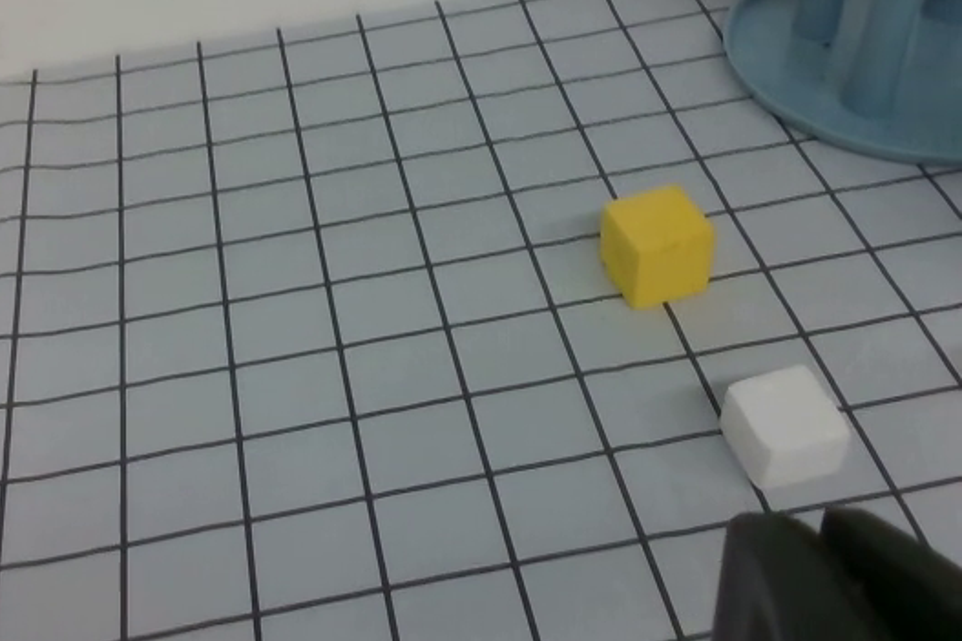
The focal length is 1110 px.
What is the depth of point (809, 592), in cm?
9.4
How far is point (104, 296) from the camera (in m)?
0.533
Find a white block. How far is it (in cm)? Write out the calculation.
Pixel: (785, 431)
Edges: (770, 372), (799, 482)
Apparent size = √((799 - 770)² + (482 - 372)²) = 114 px
Actual size ≈ 4.2 cm
Depth = focal length × actual size / apparent size = 1110 × 4.2 / 114 = 40.9 cm
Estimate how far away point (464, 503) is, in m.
0.434
